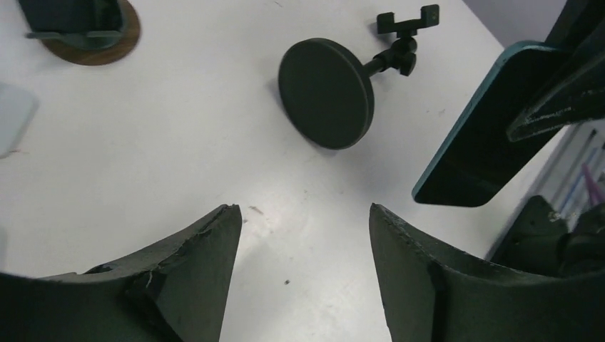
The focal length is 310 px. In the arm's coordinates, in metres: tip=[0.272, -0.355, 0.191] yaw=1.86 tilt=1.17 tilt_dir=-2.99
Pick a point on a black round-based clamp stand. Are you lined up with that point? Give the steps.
Black round-based clamp stand: at (326, 92)
Spot straight below the gripper: (252, 237)
Error right in the picture ≈ 0.054 m
Error up in the picture ≈ 0.134 m
Picture right, in the arm's axes = (cos(yaw), sin(yaw)) = (cos(1.86), sin(1.86)) = (-0.285, 0.958)
Picture up, in the arm's axes = (-sin(yaw), cos(yaw)) = (-0.958, -0.285)
Move = error right × picture right + error up × picture up = 0.054 × (-0.285, 0.958) + 0.134 × (-0.958, -0.285) = (-0.144, 0.014) m
Goal = tip + move = (0.272, -0.355) + (-0.144, 0.014) = (0.128, -0.341) m
Length of the move = √((-0.144)² + 0.014²) = 0.145 m
Lined up (within 0.02 m)? 0.145 ≥ 0.02, so no
